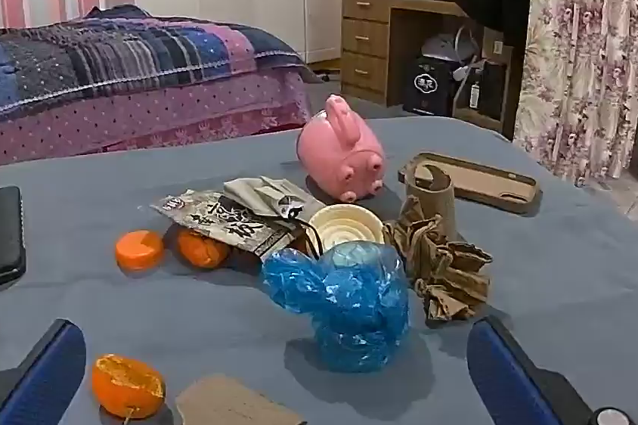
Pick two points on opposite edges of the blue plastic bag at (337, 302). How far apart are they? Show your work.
Actual size ≈ 7.3 cm
Edge pixels: (331, 248), (346, 371)
Size in pixels = sqrt((346 - 331)^2 + (371 - 248)^2) = 124 px
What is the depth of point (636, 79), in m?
1.391
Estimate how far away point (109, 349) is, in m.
0.275
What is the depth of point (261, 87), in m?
1.398
